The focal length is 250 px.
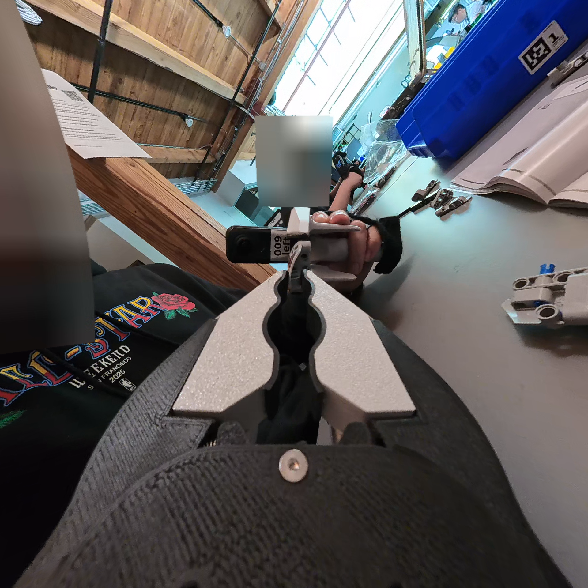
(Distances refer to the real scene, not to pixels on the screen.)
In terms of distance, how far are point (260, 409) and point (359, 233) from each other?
0.20m

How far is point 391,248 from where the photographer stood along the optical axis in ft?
0.84

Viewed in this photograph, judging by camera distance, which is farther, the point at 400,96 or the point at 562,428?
the point at 400,96

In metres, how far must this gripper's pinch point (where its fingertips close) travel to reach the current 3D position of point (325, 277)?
0.06

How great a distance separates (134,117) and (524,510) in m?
4.49

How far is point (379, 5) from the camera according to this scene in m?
4.23

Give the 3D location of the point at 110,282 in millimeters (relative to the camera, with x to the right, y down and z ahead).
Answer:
(-262, -16, 352)

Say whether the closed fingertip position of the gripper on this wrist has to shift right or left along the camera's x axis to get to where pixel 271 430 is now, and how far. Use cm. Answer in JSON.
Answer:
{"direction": "left", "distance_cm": 2.2}

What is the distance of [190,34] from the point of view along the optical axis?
308.0cm

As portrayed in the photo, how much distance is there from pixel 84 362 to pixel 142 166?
916mm

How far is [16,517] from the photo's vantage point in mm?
152

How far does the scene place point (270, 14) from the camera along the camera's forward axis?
11.969ft

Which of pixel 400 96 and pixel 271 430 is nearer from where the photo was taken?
pixel 271 430

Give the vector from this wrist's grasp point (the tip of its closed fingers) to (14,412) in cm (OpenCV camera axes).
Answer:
(-20.5, 10.1, 2.8)

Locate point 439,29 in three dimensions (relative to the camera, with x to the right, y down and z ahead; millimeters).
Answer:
(2224, -4039, 3767)

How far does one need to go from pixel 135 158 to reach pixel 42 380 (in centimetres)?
97.2

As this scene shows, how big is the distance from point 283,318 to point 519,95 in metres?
0.45

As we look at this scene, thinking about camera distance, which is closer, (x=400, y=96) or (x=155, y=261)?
(x=400, y=96)

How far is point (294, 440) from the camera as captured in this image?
0.23 meters

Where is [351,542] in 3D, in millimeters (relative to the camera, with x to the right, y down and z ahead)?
(9, 41, 40)

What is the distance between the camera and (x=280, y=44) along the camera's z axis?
4.08 meters

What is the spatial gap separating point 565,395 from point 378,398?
8.6cm

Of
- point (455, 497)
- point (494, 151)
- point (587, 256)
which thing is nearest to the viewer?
point (455, 497)

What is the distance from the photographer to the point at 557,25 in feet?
0.95

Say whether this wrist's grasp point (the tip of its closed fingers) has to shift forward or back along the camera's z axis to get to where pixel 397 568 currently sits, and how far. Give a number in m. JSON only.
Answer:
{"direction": "back", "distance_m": 0.115}

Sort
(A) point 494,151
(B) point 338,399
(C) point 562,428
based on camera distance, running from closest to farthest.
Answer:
(B) point 338,399
(C) point 562,428
(A) point 494,151

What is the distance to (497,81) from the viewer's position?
0.32 meters
